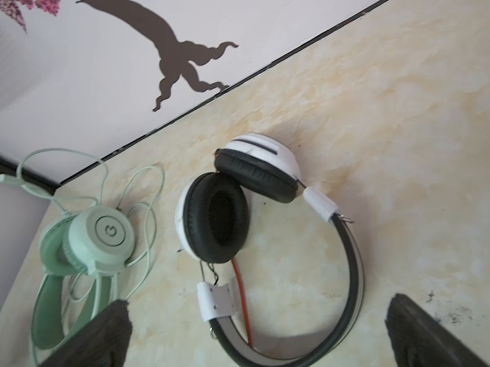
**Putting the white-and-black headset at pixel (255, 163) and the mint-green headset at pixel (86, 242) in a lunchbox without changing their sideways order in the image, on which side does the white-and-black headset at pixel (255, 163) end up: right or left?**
right

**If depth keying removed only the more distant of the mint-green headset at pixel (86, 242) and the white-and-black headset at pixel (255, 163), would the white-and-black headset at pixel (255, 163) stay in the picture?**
yes

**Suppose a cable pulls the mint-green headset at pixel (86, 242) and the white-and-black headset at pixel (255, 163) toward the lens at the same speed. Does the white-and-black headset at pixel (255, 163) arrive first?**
yes

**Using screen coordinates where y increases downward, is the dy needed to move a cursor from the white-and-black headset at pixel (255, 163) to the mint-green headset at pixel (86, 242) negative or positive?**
positive

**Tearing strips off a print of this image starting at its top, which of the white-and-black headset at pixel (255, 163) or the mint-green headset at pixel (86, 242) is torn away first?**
the white-and-black headset

